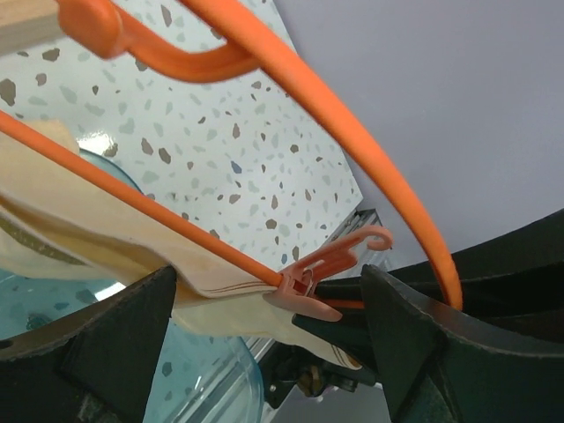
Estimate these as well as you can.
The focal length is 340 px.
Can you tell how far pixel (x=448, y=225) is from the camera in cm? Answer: 60.7
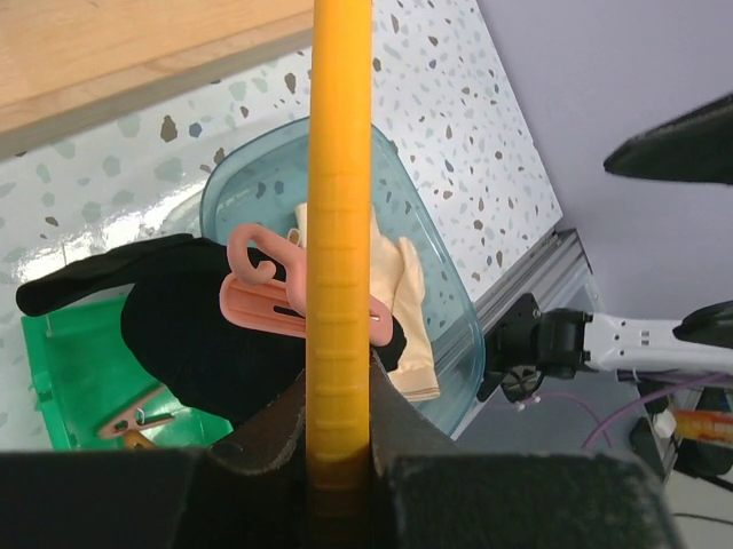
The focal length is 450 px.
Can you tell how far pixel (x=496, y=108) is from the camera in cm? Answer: 74.1
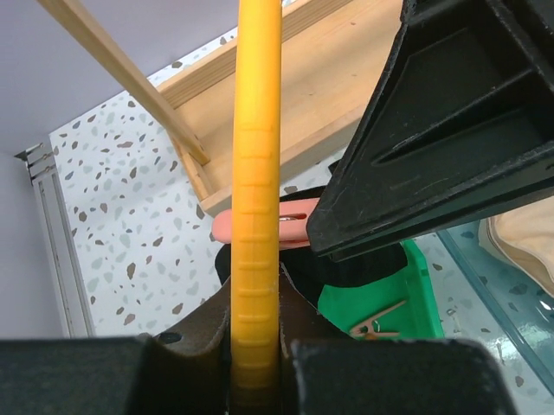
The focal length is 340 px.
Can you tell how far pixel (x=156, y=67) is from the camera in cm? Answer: 61.1
